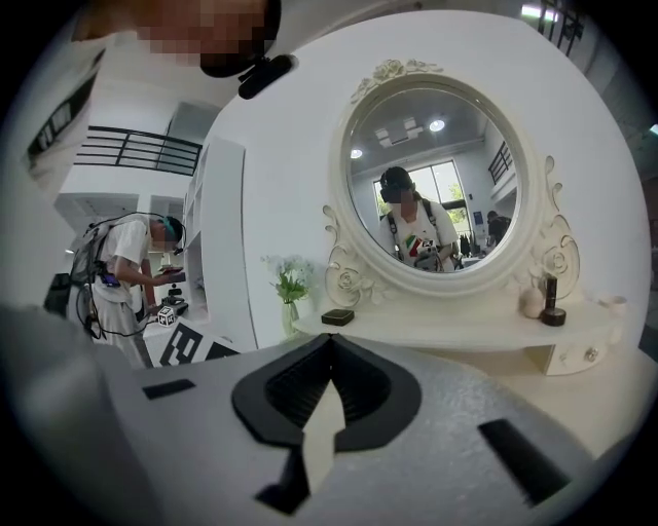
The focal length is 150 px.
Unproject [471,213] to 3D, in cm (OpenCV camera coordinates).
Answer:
(32.0, -10.4, 27.5)

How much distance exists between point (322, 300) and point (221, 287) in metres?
0.64

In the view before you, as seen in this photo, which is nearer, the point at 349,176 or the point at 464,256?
the point at 464,256

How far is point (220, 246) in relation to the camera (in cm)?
77.4

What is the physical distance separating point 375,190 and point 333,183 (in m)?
0.12

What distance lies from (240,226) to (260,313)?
0.55m

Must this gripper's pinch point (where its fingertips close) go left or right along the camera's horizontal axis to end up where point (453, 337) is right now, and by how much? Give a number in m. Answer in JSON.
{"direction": "right", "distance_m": 0.225}

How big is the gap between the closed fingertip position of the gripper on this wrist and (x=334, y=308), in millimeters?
371

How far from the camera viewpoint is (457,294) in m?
0.27

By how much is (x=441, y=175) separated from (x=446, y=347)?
1.243ft

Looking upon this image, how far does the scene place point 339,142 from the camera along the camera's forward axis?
1.339 feet

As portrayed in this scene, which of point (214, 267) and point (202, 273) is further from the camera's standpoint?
point (202, 273)

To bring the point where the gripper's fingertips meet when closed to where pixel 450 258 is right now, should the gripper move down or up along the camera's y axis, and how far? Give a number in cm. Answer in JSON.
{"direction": "up", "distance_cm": 5.4}

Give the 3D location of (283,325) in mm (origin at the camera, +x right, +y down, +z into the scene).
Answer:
(-154, 215, 468)

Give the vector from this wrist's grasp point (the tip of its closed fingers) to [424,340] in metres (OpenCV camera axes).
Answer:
(0.166, 0.088, 0.118)

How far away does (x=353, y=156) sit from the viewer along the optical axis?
42.6 cm

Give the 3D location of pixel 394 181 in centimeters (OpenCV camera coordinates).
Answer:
(16.8, -20.6, 37.0)

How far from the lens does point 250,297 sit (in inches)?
34.18

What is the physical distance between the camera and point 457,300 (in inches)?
10.89

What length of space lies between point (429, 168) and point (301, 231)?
17.29 inches

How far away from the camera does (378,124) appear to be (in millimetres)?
378

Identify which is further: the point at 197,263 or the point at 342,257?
the point at 197,263

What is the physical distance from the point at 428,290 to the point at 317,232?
35.9 cm

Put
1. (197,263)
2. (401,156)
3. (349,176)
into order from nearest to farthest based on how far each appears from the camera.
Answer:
(401,156), (349,176), (197,263)

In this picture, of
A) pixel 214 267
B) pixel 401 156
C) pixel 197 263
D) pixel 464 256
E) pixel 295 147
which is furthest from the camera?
pixel 197 263

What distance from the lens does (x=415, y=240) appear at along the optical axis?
345mm

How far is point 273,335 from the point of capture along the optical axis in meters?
0.74
